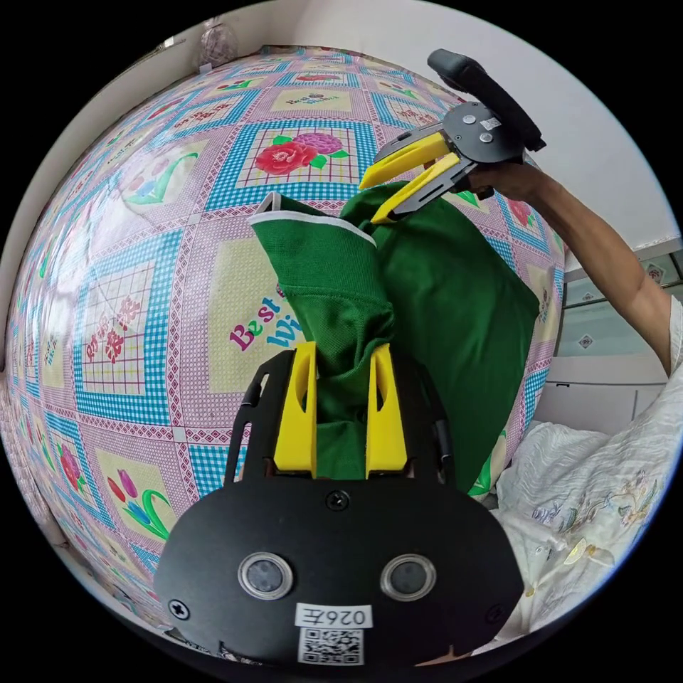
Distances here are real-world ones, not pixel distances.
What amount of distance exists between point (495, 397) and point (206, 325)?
40.3cm

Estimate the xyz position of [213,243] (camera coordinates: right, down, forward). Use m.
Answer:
(-0.161, -0.124, 0.193)

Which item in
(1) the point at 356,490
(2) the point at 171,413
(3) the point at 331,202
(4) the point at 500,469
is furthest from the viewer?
(4) the point at 500,469

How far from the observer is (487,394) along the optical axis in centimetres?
24.8

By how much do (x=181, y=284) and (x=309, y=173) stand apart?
0.762 feet

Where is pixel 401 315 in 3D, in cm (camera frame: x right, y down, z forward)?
(6.4, -3.5, 22.2)

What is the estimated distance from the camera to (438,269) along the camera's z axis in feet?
0.769

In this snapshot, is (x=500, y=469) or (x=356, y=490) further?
(x=500, y=469)

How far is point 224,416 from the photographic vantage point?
18.6 cm

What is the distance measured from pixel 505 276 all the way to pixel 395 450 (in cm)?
35.3

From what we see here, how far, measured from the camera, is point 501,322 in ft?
0.838

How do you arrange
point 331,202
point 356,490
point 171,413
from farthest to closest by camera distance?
point 331,202 > point 171,413 > point 356,490

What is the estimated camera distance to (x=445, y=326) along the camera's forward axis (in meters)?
0.234

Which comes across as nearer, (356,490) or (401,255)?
(356,490)

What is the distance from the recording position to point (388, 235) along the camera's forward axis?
22.4cm

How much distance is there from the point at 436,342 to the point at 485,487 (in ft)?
1.019

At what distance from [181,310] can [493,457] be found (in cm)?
52.5

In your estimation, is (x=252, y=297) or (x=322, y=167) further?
(x=322, y=167)

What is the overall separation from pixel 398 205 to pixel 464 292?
148 mm

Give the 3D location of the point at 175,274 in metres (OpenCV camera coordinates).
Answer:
(-0.208, -0.087, 0.182)

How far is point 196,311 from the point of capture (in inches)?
7.31

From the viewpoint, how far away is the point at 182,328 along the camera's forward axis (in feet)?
0.599

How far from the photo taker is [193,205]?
7.42 inches
